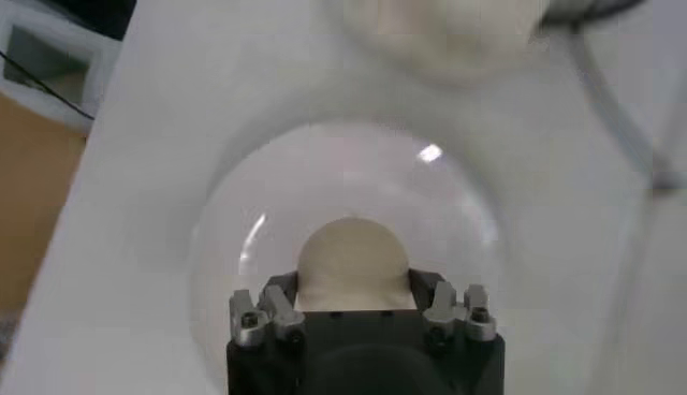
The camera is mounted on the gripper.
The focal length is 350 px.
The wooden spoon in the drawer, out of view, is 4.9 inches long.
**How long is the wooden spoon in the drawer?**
4.9 inches

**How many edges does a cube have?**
12 edges

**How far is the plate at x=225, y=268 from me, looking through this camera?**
About 34.1cm

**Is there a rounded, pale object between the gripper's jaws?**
Yes, there is.

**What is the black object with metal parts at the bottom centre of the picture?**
A robot gripper

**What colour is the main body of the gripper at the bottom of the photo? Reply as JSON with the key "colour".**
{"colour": "black"}

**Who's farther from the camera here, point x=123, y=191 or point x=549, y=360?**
Point x=549, y=360

